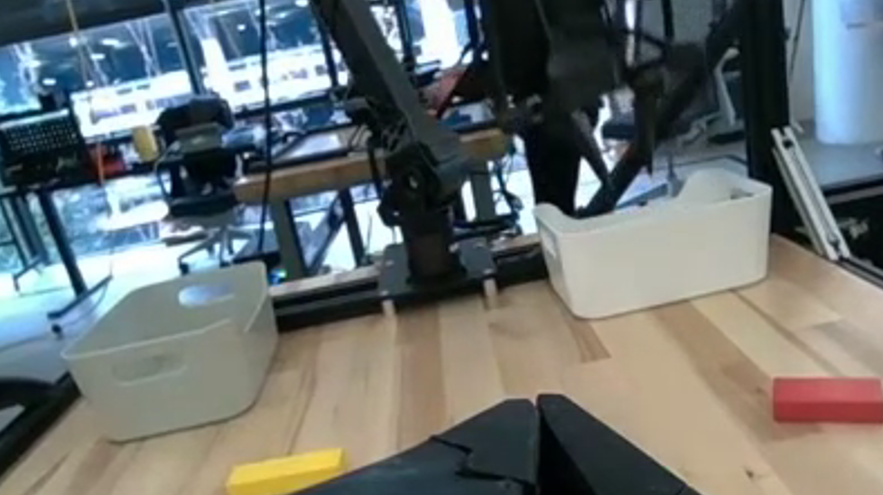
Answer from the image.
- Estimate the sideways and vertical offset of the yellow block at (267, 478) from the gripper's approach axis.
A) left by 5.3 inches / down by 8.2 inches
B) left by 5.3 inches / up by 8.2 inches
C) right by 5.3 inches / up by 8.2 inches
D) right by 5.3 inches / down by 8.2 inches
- A
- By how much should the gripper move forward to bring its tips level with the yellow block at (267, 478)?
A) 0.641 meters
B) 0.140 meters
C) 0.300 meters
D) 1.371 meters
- C
